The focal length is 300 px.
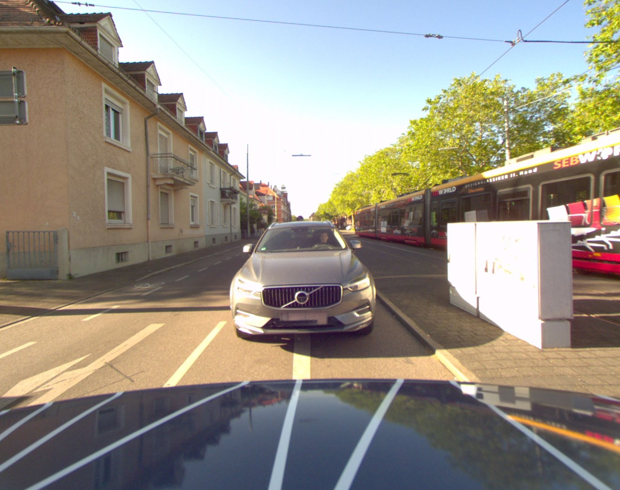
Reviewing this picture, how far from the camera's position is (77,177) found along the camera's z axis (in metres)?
9.36

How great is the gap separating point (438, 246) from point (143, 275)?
1310 centimetres

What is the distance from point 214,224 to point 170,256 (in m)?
9.07

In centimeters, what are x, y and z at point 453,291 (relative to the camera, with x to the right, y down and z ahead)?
(238, 77, 513)

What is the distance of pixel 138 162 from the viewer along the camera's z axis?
12.9m

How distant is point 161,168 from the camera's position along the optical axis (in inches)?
609

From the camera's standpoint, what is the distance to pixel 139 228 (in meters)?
13.0

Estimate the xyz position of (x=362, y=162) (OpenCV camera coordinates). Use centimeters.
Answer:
(1045, -1687, 6075)

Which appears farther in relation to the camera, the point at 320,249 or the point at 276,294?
the point at 320,249

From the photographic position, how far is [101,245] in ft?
34.7

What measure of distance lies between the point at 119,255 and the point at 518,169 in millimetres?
14407

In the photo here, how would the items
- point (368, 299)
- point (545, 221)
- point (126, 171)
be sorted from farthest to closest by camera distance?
point (126, 171), point (545, 221), point (368, 299)

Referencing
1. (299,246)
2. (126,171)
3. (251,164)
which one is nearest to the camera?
(299,246)

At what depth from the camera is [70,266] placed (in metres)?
9.07

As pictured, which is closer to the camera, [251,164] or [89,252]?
[89,252]

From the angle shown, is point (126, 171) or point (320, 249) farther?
point (126, 171)

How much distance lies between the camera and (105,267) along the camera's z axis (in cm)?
1072

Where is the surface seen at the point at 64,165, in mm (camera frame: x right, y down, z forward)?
(-7597, -2434, 8813)

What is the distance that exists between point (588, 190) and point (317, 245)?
32.4 ft

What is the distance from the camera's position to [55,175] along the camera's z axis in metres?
8.83

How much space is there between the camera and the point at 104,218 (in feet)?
34.9

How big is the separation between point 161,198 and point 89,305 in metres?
9.83

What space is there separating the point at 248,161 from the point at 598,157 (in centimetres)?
3529
